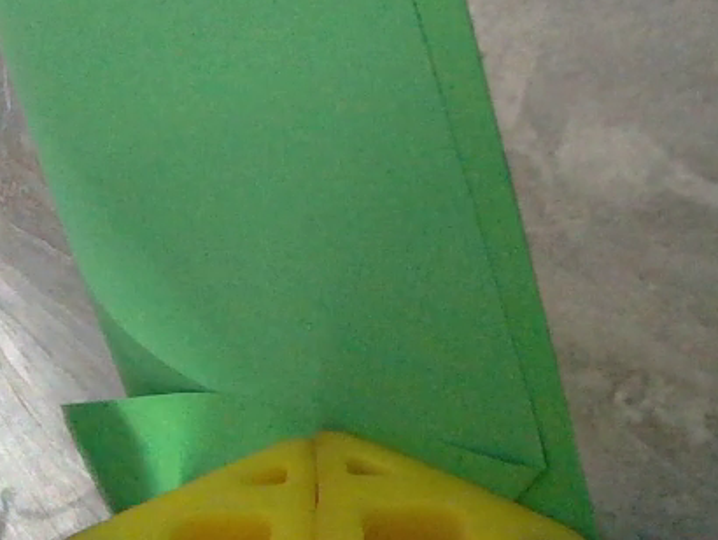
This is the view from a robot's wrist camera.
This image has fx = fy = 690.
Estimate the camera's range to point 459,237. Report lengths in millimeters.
66 mm

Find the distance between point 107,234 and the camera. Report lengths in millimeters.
122 mm

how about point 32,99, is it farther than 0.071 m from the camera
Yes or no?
Yes

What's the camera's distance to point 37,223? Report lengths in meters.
0.150 m

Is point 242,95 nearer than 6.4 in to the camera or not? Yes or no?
Yes

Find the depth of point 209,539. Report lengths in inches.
2.9 in

